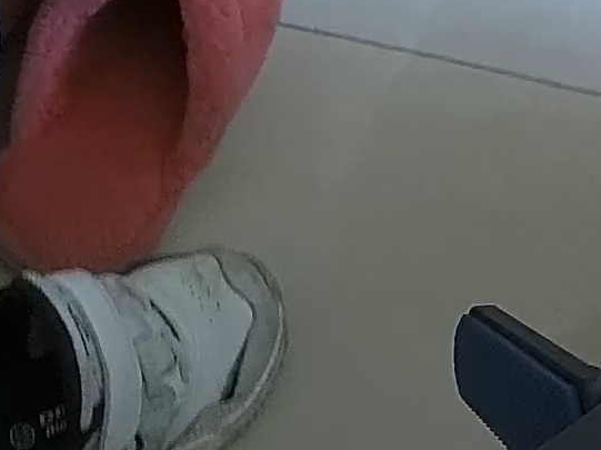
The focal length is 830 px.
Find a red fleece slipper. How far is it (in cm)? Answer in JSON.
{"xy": [142, 87], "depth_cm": 35.1}
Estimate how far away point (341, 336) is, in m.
0.321
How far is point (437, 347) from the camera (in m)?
0.319
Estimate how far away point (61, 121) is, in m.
0.343
